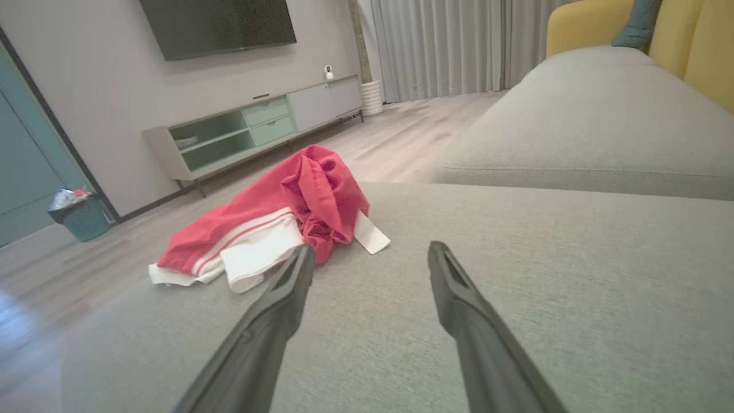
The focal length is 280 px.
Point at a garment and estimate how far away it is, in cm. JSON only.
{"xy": [299, 205], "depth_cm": 33.8}
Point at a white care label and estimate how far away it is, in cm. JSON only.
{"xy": [370, 237], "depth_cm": 31.2}
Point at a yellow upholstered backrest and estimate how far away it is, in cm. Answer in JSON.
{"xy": [671, 49], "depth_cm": 109.3}
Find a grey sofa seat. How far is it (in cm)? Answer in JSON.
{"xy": [600, 268], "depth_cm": 20.7}
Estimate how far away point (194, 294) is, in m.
0.318
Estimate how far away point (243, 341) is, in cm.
6.8
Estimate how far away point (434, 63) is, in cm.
346.5
